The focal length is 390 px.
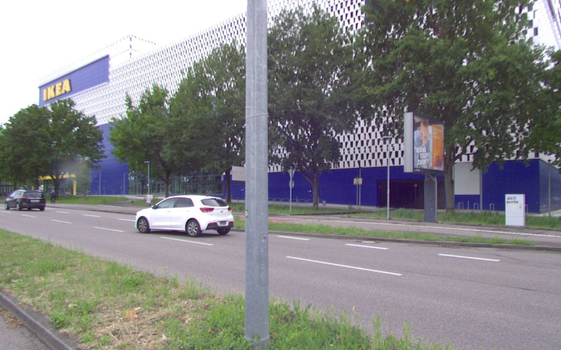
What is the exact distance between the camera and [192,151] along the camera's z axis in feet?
147

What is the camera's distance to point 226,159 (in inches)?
1543

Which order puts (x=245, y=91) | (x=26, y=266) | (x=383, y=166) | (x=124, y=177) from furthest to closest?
(x=124, y=177) > (x=383, y=166) > (x=26, y=266) > (x=245, y=91)

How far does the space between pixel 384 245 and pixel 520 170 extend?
28896mm

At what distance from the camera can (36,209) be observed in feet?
105

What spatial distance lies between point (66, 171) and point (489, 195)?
55.8 m

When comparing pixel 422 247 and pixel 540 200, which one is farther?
pixel 540 200

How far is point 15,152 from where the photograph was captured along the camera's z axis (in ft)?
210

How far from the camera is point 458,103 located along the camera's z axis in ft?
70.1

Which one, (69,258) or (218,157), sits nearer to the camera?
(69,258)

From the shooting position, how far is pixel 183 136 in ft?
125

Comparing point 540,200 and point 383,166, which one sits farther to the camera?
point 383,166

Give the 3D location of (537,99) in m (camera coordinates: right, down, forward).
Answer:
(13.66, -3.92, 20.12)

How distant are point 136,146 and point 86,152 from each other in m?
20.8

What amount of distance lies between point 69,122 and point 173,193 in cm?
1916

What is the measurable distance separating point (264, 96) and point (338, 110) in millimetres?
26825

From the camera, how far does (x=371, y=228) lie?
17471 millimetres

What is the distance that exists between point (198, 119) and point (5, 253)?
93.8 ft

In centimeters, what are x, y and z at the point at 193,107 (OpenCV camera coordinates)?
(-827, -623, 3817)

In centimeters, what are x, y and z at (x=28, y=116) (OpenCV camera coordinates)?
(-3614, -823, 5884)

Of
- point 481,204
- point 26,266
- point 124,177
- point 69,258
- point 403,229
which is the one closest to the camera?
point 26,266

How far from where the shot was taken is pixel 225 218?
13.1m

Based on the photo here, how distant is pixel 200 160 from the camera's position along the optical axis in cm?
3851
